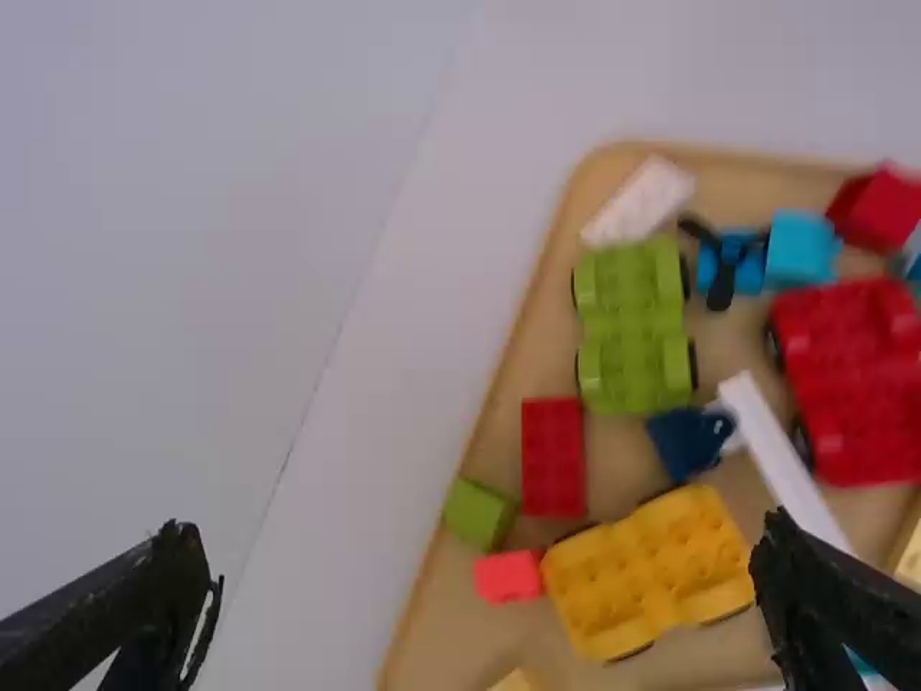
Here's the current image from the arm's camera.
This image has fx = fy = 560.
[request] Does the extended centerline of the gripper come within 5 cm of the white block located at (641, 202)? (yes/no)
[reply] no
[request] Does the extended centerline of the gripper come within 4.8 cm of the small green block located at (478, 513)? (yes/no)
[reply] no
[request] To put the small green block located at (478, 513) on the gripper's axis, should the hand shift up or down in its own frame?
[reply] It's down.
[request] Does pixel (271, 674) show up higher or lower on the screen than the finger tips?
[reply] In the picture, pixel (271, 674) appears lower than the finger tips.
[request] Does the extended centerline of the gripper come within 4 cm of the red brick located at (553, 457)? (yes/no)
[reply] no
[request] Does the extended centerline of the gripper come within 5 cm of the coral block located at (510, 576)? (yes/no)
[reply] no
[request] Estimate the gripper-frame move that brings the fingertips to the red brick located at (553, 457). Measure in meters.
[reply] The gripper should go 0.036 m right, 0.085 m down and 0.141 m forward.
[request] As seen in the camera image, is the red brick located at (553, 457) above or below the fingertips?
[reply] The red brick located at (553, 457) appears above the fingertips in the camera image.
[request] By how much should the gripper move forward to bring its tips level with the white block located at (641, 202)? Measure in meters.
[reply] Approx. 0.196 m.
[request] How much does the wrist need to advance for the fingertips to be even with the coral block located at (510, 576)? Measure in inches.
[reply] Estimated 4.0 in.
